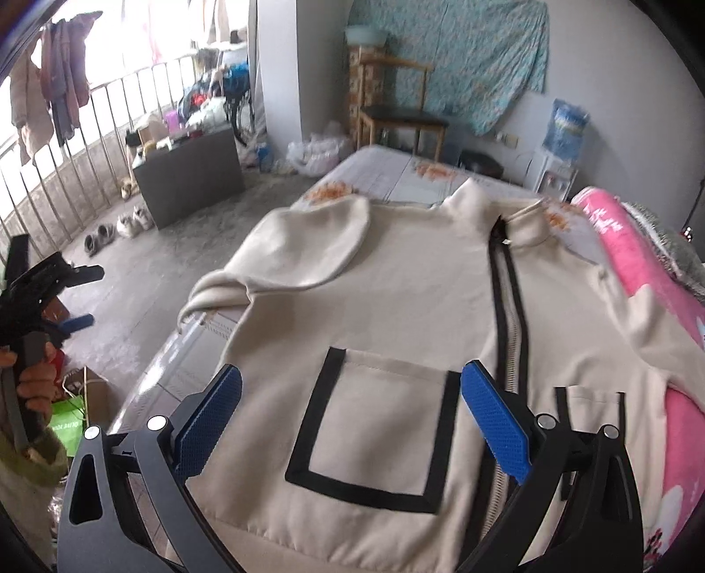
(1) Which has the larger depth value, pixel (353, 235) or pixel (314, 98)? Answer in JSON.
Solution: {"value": "pixel (314, 98)"}
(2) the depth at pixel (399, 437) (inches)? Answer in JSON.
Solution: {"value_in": 7}
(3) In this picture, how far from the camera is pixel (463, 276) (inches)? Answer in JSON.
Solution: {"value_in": 12}
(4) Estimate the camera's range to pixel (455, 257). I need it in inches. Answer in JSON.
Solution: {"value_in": 13}
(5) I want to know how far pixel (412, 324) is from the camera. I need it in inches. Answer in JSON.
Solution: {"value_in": 10}
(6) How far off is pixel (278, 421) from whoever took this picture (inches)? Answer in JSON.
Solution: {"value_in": 8}
